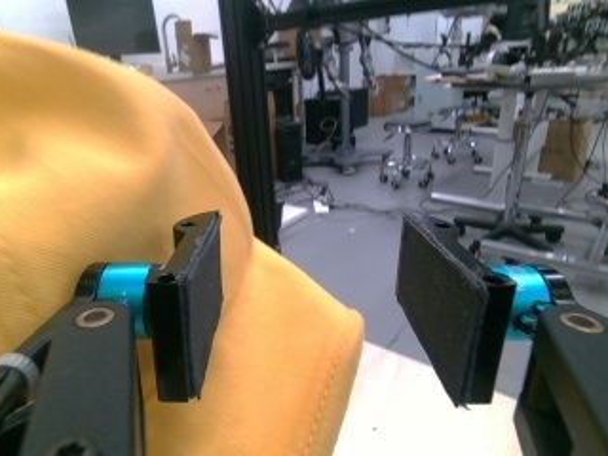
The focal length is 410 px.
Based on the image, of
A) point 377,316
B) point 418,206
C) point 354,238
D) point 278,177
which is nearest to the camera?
point 377,316

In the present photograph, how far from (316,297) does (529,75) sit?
1.576m

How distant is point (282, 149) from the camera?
304.8cm

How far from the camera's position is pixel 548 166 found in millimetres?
2782

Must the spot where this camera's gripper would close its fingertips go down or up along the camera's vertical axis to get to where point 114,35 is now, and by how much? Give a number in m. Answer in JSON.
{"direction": "up", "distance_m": 1.342}

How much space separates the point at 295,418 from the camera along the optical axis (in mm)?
102

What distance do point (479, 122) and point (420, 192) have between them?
1.510 meters

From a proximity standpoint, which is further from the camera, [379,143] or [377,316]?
[379,143]

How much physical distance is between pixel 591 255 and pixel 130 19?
3069 mm

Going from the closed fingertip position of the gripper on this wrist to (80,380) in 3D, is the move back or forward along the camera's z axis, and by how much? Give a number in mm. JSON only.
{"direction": "back", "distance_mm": 63}

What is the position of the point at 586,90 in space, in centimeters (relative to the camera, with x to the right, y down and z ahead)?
(84.3, -41.3, 129.7)

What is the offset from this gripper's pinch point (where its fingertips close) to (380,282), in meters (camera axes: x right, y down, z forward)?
(0.317, 0.219, 1.640)

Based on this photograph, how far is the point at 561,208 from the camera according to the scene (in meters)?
2.336

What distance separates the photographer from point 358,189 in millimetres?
2909

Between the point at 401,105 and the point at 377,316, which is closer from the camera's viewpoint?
the point at 377,316

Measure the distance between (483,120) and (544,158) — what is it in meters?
1.153

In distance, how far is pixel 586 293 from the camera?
1.627 m

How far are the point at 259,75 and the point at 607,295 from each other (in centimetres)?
149.1

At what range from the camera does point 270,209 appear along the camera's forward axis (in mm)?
1224

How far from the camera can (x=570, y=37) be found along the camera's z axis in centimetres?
145.5

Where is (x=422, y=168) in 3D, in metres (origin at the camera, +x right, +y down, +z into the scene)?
(0.860, -0.437, 3.083)

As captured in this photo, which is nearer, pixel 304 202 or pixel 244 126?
pixel 244 126

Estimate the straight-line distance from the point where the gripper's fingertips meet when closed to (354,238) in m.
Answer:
2.065

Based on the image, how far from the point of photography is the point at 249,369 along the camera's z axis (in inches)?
4.21

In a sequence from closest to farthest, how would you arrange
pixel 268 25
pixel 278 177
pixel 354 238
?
pixel 268 25
pixel 354 238
pixel 278 177

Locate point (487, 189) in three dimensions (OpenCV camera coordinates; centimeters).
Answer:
(116.6, -24.9, 272.8)

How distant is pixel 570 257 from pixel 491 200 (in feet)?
2.302
